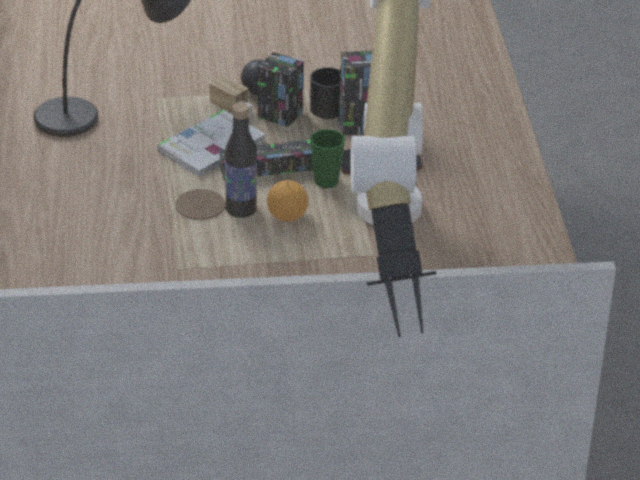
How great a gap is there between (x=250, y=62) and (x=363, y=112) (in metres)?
0.275

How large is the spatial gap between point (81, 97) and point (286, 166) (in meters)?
0.497

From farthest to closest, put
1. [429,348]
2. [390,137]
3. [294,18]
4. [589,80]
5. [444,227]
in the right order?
[589,80] → [294,18] → [444,227] → [429,348] → [390,137]

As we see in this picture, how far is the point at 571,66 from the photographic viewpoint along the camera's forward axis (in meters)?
5.441

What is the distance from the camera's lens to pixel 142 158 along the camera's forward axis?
3.716 meters

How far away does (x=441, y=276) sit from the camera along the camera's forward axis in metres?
3.208

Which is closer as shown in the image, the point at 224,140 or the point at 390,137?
the point at 390,137

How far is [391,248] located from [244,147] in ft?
1.674

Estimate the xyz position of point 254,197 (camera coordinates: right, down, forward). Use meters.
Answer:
(-0.123, -0.080, 3.554)

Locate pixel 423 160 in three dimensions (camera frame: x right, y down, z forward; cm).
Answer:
(20.4, -15.7, 372.8)

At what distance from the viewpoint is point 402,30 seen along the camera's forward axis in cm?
320.7

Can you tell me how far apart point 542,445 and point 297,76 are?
2.917 ft

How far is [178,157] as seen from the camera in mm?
3692

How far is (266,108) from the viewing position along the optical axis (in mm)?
3809

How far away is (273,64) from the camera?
3.767m

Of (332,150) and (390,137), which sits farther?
(332,150)

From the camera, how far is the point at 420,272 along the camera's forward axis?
3088 millimetres
